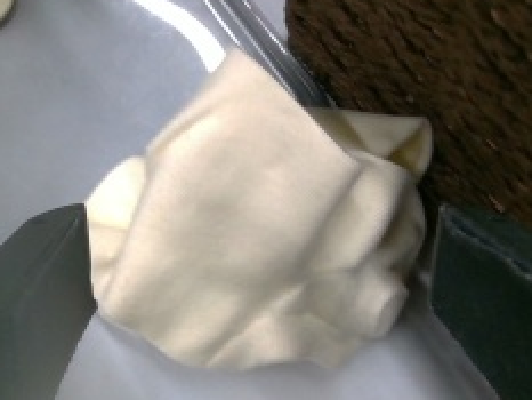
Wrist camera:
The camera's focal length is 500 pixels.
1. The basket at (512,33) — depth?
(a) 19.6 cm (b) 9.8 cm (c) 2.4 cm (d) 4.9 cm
b
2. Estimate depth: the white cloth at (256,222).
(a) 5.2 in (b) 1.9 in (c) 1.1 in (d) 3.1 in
a
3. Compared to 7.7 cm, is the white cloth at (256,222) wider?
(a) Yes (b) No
a
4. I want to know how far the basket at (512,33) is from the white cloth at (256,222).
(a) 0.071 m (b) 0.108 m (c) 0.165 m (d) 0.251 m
a
